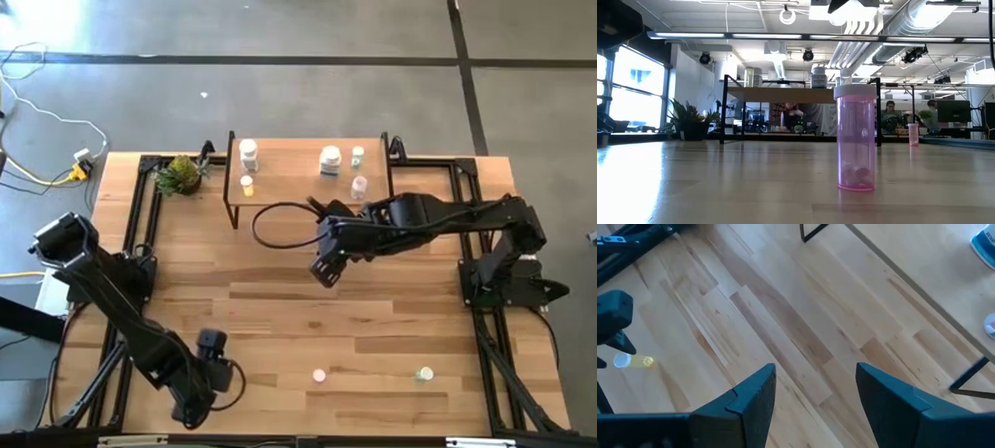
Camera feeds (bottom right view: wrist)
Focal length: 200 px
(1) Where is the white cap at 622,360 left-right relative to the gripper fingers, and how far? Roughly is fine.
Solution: 317 mm to the left
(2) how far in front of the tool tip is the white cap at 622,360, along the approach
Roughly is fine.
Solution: 210 mm
